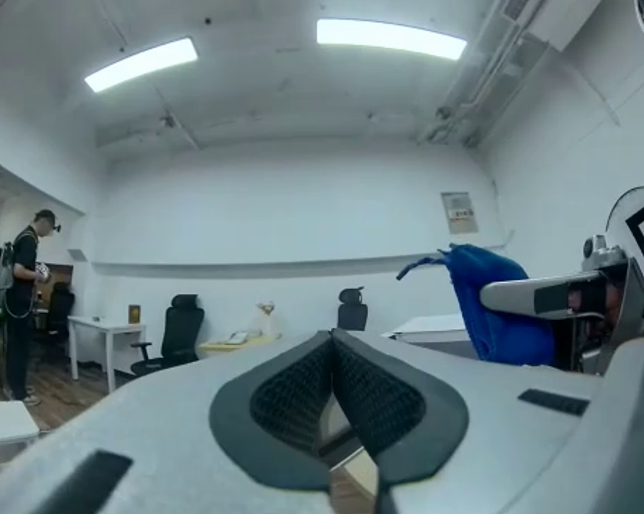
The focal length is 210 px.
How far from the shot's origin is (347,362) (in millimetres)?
100

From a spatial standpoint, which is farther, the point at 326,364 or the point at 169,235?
the point at 169,235

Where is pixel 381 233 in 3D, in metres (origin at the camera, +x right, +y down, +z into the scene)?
(0.658, -0.258, 2.301)

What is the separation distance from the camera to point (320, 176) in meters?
2.38

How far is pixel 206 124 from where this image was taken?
209.6 cm

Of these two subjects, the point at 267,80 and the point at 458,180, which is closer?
the point at 267,80

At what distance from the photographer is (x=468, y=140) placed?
250.1 centimetres

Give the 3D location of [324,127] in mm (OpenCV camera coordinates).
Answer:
(33, -1592, 2321)

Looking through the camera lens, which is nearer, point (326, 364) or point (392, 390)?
point (392, 390)

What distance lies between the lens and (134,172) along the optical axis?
2392 millimetres

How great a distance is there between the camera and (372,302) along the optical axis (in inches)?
88.68

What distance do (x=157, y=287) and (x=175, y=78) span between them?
7.950ft

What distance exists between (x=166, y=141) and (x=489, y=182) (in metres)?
4.58

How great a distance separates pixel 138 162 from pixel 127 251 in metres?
1.36

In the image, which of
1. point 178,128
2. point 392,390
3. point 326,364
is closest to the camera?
point 392,390

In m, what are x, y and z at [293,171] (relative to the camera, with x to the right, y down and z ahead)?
(-0.340, -1.021, 2.388)

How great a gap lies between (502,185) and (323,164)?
2.42 m

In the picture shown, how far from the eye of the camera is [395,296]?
7.426ft

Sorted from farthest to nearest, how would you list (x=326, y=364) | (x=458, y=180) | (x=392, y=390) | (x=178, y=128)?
(x=458, y=180)
(x=178, y=128)
(x=326, y=364)
(x=392, y=390)

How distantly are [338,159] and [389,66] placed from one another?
47.51 inches

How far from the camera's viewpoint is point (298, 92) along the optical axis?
1932 millimetres

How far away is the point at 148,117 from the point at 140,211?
1.28 meters

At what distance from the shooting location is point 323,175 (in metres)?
2.39
